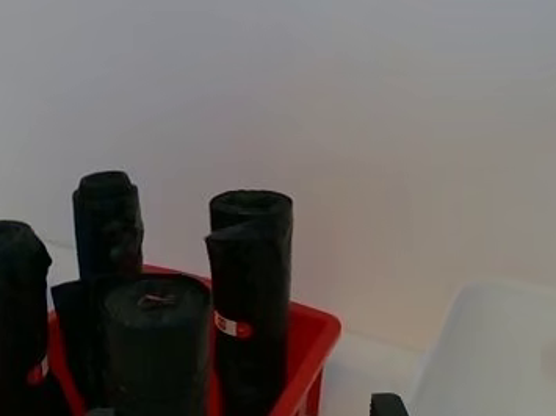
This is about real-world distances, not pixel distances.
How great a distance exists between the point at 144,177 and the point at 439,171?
0.26m

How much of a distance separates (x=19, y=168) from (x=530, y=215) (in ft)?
1.56

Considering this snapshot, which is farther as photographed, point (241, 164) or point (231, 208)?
point (241, 164)

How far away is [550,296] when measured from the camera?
1.236 ft

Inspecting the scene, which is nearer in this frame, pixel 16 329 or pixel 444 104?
pixel 16 329

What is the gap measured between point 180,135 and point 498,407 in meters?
0.32

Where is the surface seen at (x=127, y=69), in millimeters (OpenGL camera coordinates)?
(-130, 119, -527)

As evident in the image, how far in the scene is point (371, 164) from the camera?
473mm

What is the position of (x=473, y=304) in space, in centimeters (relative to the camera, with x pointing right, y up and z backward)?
(11.7, -5.8, -37.9)

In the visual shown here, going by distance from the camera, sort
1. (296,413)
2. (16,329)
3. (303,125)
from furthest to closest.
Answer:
(303,125) → (296,413) → (16,329)

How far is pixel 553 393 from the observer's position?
0.39m

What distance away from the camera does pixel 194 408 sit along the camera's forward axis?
255 mm

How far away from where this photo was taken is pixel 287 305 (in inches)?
14.46

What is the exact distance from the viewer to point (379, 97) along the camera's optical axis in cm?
45.4

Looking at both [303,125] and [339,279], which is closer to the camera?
[303,125]

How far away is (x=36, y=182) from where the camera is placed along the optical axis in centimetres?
61.7

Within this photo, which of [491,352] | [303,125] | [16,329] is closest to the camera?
[16,329]

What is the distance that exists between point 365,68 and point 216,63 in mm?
120

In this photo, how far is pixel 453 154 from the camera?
44.7cm

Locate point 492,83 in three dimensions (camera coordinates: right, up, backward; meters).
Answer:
(0.141, 0.082, -0.421)

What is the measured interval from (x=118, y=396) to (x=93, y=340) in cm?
3.1

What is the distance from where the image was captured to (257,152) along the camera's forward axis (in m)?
0.51

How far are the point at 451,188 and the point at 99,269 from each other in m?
0.26
